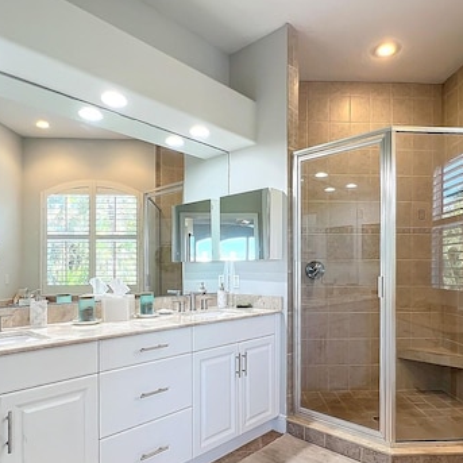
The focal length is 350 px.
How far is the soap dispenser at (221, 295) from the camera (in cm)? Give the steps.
Edge pixels: (222, 282), (222, 308)
Actual span ≈ 21.0 cm
Span in the image = 308 - 282 = 26 px
Distance from the camera = focal length * actual span / span in the image = 350 * 21.0 / 26 = 282.7 cm
